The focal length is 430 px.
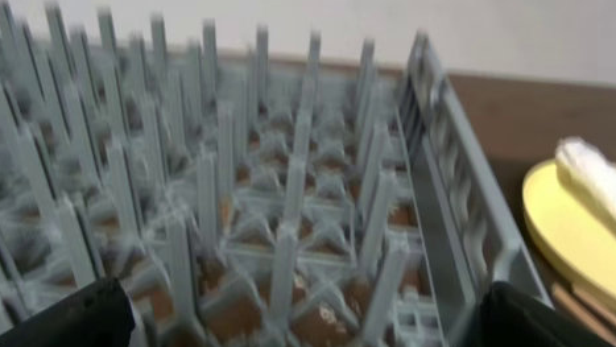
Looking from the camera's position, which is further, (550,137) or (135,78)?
(550,137)

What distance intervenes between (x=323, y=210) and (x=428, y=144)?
0.101 metres

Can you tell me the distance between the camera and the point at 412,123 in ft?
1.331

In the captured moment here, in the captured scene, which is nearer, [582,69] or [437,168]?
[437,168]

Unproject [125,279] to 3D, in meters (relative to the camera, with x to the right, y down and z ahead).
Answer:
(-0.113, 0.065, 0.268)

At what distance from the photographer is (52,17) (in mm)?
404

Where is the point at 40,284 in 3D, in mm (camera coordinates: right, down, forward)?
(-160, 66, 257)

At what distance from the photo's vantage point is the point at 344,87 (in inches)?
19.39

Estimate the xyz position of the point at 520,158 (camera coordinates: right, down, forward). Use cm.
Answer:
(22.3, -1.6, 44.9)

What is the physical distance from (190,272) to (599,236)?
32.7 centimetres

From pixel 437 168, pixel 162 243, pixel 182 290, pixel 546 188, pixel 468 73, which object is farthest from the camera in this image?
pixel 468 73

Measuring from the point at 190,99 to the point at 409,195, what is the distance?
0.766 ft

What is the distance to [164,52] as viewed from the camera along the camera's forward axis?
1.446 ft

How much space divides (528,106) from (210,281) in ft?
1.554

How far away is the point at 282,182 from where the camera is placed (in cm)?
36.0

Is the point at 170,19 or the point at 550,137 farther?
the point at 170,19

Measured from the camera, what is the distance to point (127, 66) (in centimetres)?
43.5

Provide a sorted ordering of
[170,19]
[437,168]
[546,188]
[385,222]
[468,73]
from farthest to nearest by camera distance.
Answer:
[468,73] → [170,19] → [546,188] → [437,168] → [385,222]

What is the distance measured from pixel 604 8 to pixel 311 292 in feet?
1.890

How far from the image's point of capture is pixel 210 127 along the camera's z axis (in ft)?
1.363

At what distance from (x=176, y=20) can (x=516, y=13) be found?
461mm

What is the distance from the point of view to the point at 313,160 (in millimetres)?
392

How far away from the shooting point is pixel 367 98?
1.507ft
